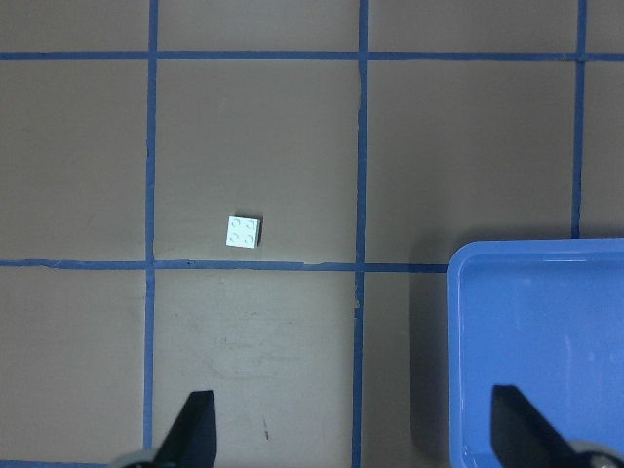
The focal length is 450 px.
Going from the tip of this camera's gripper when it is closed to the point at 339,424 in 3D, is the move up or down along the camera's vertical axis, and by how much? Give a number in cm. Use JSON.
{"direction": "down", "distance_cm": 15.8}

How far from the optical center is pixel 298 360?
0.516m

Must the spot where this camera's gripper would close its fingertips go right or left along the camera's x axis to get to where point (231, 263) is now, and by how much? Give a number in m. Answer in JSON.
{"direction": "left", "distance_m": 0.107}

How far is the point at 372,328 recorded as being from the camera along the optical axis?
51.3cm

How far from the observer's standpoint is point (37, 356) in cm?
52.5

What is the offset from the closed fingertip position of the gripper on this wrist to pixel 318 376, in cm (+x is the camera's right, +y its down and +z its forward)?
(-0.8, 10.3, 35.6)

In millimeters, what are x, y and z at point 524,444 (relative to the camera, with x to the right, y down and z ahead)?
(57, 56, 122)

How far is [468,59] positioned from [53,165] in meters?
0.489

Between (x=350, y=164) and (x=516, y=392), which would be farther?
(x=350, y=164)

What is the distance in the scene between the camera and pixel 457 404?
48.1cm

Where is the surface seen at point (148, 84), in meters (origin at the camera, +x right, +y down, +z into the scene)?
(-0.190, -0.174, 0.517)

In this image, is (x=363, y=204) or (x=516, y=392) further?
(x=363, y=204)

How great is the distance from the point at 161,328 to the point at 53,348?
5.12 inches

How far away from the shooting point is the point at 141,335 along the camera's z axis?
0.521 metres

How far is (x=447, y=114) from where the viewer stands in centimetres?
50.9

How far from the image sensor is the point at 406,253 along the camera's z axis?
20.14 inches

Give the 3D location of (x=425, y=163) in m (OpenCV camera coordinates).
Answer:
(0.125, -0.082, 0.510)

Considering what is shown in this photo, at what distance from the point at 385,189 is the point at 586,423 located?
34.6 cm

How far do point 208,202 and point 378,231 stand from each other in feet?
0.647

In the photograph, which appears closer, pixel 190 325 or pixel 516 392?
pixel 516 392

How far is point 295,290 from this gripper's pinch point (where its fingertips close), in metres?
0.357

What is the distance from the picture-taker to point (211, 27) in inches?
20.27

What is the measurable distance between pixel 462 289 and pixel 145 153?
0.392 metres

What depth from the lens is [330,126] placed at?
1.681 ft

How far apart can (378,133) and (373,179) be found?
53mm
